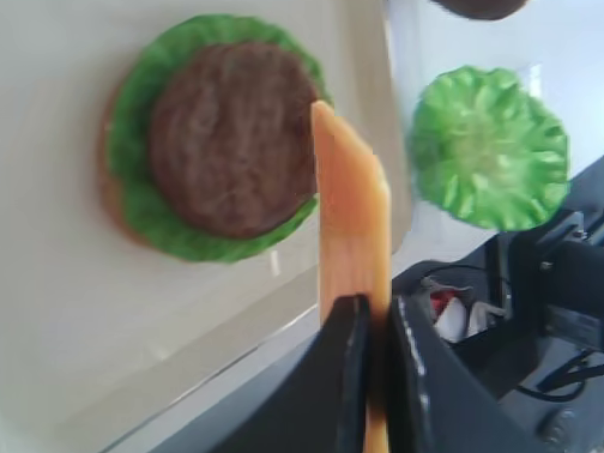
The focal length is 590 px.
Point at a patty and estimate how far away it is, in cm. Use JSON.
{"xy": [230, 133], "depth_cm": 26.2}
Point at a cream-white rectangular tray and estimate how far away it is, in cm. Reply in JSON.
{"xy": [107, 326], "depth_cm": 28.4}
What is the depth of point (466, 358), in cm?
57.0
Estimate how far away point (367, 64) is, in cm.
35.6
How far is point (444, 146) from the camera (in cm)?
41.2
